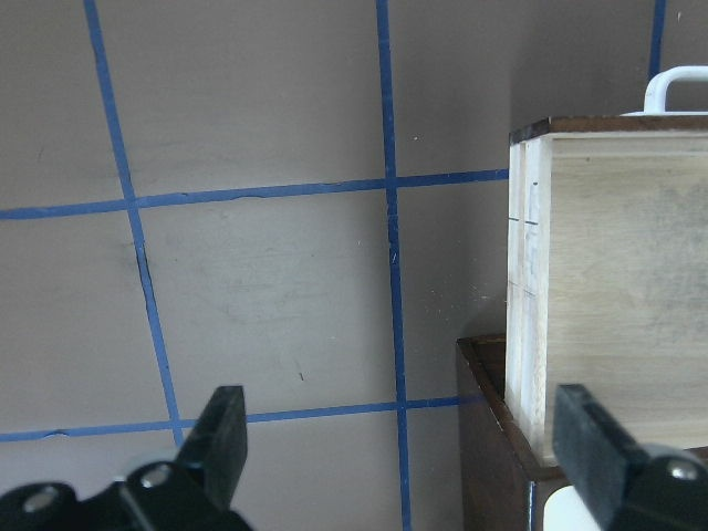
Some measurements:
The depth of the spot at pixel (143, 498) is 9.2 centimetres.
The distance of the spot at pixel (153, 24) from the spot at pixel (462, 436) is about 47.6 centimetres.
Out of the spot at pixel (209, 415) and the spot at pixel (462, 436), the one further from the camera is the spot at pixel (462, 436).
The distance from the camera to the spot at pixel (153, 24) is 42.5 centimetres.
